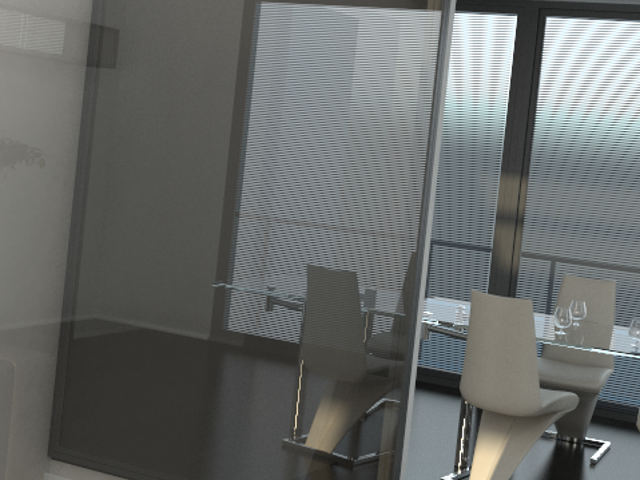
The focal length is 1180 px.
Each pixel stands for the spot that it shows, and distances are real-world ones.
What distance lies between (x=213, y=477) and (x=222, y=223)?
758 millimetres

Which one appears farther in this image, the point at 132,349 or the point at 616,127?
the point at 616,127

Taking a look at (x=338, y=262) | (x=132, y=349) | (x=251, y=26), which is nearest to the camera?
(x=132, y=349)

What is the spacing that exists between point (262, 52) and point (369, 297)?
1.18m

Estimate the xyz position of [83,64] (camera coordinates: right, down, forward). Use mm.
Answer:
(-555, -413, 2816)

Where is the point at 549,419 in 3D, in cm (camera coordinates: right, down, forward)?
(113, 88, 579)

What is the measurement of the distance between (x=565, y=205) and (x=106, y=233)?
5326mm

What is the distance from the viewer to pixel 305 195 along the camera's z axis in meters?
3.81

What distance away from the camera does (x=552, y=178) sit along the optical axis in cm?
787

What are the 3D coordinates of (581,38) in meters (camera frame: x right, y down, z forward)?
(1.74, -1.34, 7.76)

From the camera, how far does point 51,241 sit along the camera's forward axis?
281 cm

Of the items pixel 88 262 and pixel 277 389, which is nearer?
pixel 88 262

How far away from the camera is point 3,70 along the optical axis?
8.52 ft

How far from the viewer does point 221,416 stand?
3.55 m

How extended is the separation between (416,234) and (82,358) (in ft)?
6.34

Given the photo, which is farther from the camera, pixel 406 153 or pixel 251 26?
pixel 406 153

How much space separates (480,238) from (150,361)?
5.17 meters

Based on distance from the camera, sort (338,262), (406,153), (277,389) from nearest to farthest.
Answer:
(277,389)
(338,262)
(406,153)

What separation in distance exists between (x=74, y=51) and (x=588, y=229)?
216 inches

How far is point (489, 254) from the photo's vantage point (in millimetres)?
8080

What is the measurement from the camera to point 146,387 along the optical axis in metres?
3.21

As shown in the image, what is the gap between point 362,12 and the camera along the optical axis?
3994 mm

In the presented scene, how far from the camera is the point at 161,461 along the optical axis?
10.9ft
